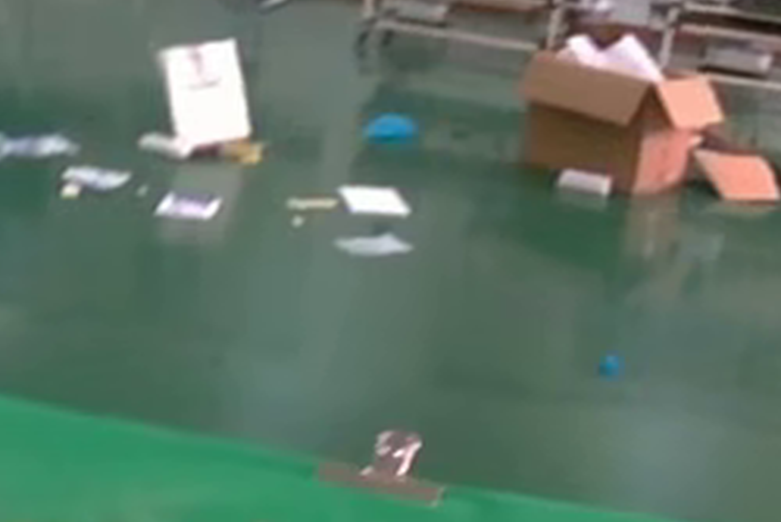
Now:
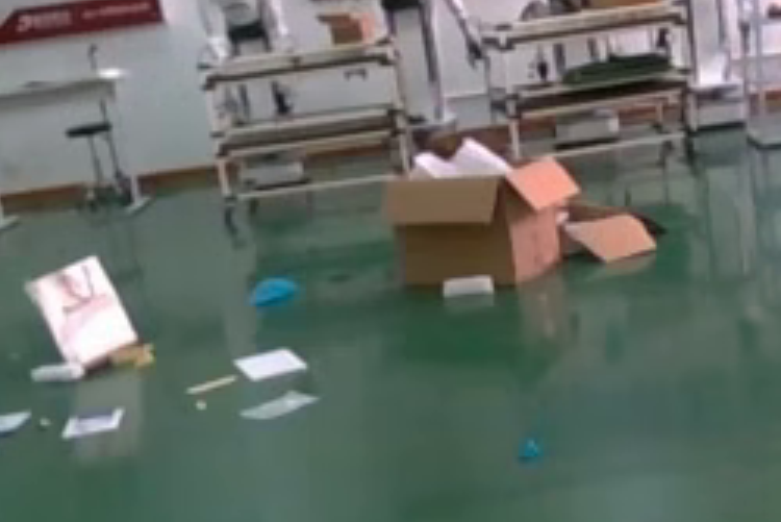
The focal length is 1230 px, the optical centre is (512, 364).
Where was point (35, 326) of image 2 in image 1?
[152, 92]
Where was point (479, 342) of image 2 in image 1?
[578, 240]
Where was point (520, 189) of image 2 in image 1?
[666, 102]
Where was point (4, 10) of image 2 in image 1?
out of view
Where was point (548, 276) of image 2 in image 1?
[664, 196]
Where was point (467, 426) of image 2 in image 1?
[547, 321]
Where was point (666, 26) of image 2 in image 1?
out of view
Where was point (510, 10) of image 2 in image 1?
out of view
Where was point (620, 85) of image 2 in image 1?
out of view
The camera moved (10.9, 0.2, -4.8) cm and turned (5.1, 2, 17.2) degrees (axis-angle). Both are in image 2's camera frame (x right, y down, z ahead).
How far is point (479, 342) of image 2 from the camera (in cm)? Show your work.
In image 1: (578, 240)
Lens distortion: small
With the camera's turn undone = (578, 240) rotated by (-5.1, -2, -17.2) degrees = (512, 341)
Disparity in x = 512 − 479 = 33 px
Pixels from centre = 512 − 512 = 0 px
Depth = (focal length × move right − pixels from centre × move ahead) / disparity = (1230 × 10.9 − 0 × (-4.8)) / 33 = (13407 − 0) / 33 = 13407 / 33 = 406.3 cm
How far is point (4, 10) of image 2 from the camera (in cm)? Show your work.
In image 1: out of view, so can't triangulate
Estimated depth ≈ 666.3 cm
